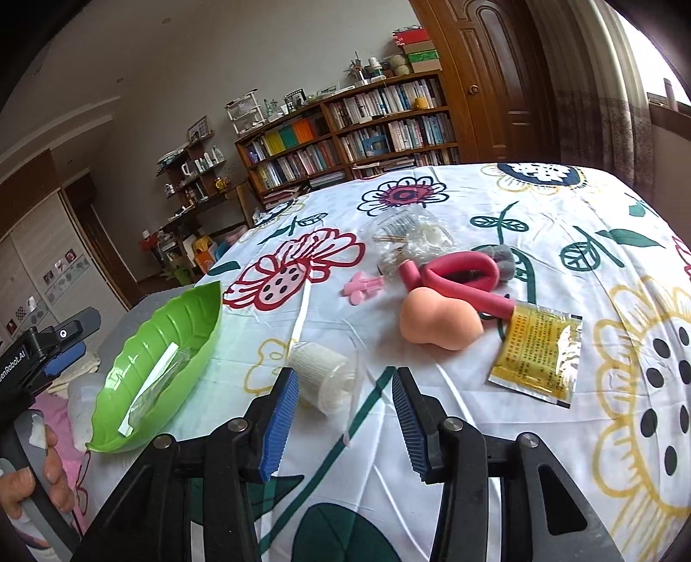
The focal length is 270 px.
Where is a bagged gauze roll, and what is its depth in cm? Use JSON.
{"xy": [324, 373], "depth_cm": 15.0}
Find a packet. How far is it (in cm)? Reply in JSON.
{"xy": [538, 358], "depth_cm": 13.6}
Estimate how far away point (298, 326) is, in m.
0.243
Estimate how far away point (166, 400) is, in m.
0.174
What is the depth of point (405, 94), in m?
1.282
